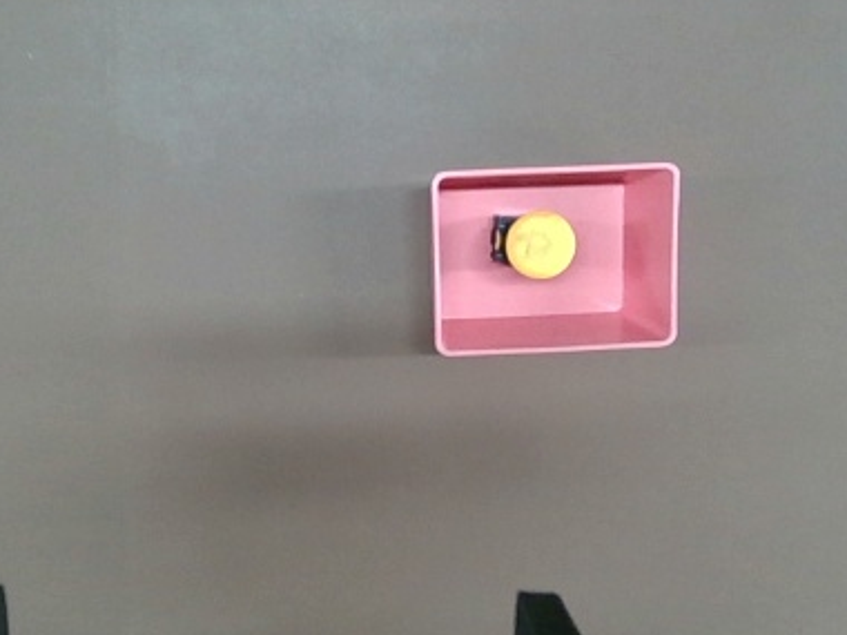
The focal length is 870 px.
**Question:** For the pink bin at <616, 301> to reach the location of the yellow button at <540, 241>, what distances along the camera's left/right, up/down and forward/back are needed?
1. 73 mm right, 34 mm down and 87 mm back
2. 73 mm right, 34 mm up and 87 mm back
3. 73 mm left, 34 mm up and 87 mm back
4. 73 mm left, 34 mm down and 87 mm back
**Answer:** 3

**Question:** Is the yellow button at <540, 241> under 60 mm wide?
1. No
2. Yes
**Answer:** 2

